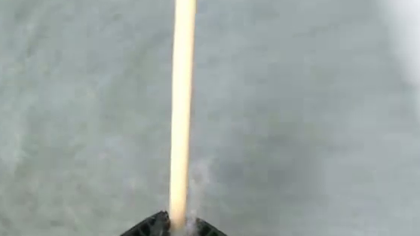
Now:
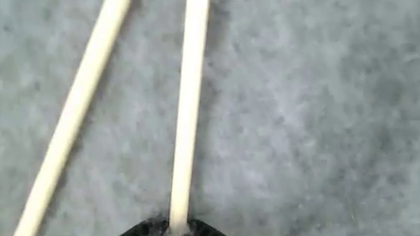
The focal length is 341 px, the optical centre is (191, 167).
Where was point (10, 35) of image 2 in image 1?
out of view
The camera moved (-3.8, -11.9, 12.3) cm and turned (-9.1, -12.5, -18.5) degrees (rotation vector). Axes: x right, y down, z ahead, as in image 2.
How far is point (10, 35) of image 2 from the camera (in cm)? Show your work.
Match in image 1: out of view, so can't triangulate
Depth ≈ 9.7 cm
